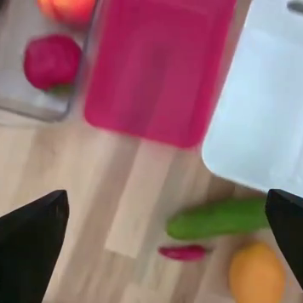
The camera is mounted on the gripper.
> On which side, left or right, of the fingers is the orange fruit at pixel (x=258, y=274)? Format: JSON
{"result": "right"}
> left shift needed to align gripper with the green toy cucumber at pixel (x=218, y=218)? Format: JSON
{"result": false}
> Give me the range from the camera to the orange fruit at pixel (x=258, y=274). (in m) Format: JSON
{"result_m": 0.297}
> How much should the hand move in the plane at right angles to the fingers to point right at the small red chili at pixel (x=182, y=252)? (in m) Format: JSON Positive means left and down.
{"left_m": -0.038, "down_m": 0.169}
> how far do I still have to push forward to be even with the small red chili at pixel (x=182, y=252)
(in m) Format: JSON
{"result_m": 0.179}
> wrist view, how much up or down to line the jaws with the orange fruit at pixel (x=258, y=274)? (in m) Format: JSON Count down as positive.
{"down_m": 0.167}
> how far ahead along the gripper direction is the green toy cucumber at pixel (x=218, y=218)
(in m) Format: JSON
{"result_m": 0.168}
